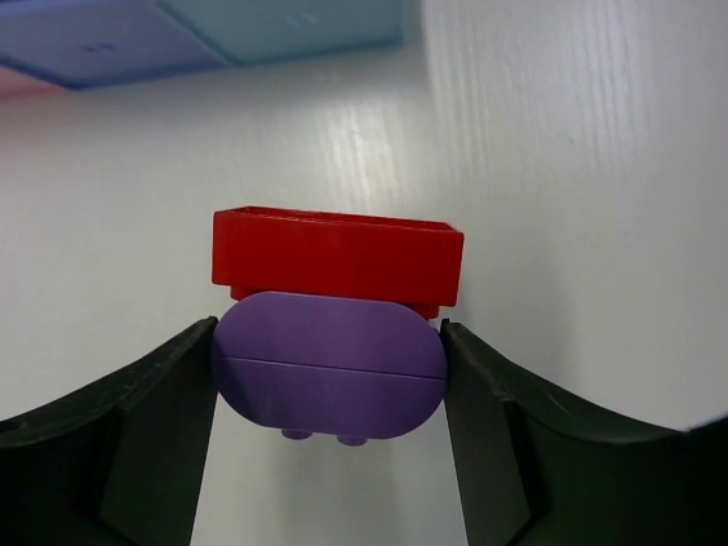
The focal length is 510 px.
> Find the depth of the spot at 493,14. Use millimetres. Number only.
198
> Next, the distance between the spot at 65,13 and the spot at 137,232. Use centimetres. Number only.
9.8
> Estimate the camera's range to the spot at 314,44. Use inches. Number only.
7.7
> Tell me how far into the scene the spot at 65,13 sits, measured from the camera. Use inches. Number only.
5.7
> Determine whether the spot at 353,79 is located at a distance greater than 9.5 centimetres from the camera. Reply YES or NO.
YES
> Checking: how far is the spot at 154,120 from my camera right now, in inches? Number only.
8.5
